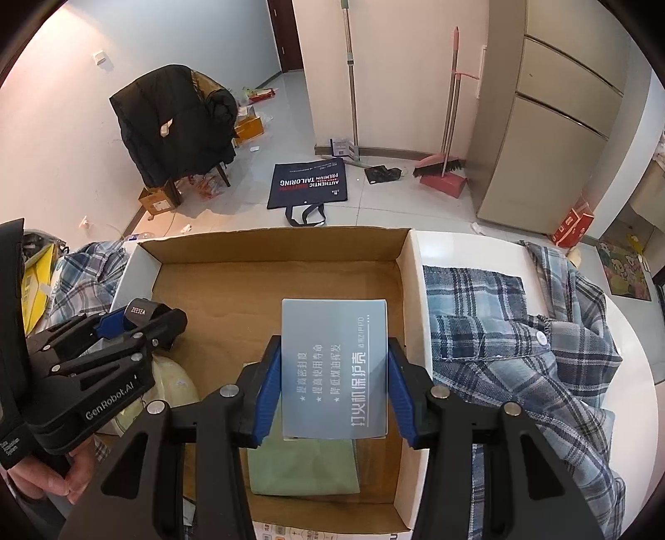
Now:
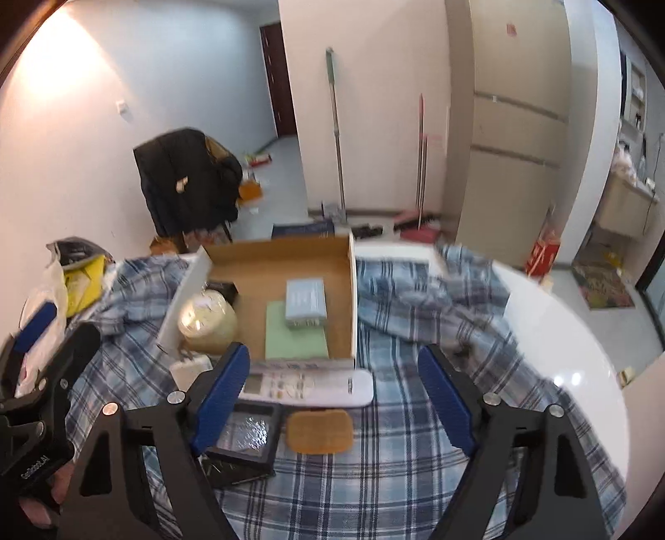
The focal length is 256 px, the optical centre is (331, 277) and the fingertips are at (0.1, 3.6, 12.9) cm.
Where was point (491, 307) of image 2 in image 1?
[600, 386]
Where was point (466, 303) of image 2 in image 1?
[576, 380]
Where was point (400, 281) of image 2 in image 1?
[490, 329]
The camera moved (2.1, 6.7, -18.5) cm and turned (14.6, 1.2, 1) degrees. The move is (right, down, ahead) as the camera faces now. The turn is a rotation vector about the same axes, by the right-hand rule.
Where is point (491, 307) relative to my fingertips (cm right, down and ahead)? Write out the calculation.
Match in image 1: (600, 386)
Lens distortion: too large to triangulate
Estimated depth ≈ 26.6 cm
Right of the camera ≈ 19.3 cm
Down from the camera ≈ 3.7 cm
Offset = (right, down, depth) - fingertips = (19.3, 3.7, 26.6) - (0.1, 3.6, 12.9) = (19.2, 0.1, 13.7) cm
Would the fingertips close on that exact spot? no
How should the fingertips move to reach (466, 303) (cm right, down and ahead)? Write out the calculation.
Match in image 1: (576, 380)
Lens distortion: too large to triangulate
Estimated depth ≈ 28.1 cm
Right of the camera ≈ 16.5 cm
Down from the camera ≈ 3.2 cm
Offset = (right, down, depth) - fingertips = (16.5, 3.2, 28.1) - (0.1, 3.6, 12.9) = (16.4, -0.4, 15.2) cm
Would the fingertips close on that exact spot? no
